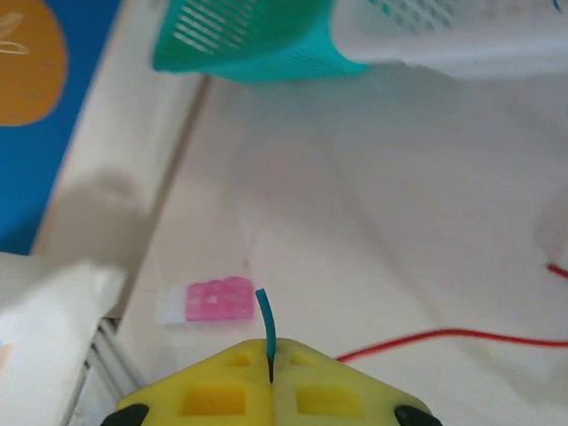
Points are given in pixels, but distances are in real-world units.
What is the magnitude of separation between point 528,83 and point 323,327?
23.0 centimetres

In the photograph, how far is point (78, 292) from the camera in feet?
1.846

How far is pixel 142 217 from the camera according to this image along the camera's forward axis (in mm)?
599

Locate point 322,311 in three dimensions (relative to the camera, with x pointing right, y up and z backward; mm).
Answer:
(32, -83, -336)

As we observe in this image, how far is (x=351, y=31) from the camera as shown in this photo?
25.1 centimetres

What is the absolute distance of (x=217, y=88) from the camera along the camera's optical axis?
1.756ft

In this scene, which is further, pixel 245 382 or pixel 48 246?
pixel 48 246

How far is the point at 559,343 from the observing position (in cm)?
22.6

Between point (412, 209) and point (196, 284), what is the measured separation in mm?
235

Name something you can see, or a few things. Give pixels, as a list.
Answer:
- blue wire (268, 324)

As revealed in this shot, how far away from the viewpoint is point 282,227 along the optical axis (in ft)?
1.279

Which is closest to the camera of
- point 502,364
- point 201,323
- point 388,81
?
point 502,364

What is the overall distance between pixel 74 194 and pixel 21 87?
14.3 centimetres

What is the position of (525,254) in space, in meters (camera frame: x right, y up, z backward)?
(0.147, -0.025, -0.248)

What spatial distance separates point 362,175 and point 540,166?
12.9cm

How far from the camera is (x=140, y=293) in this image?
21.23 inches

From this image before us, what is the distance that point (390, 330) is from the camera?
0.292 meters

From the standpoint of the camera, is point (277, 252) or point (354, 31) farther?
point (277, 252)
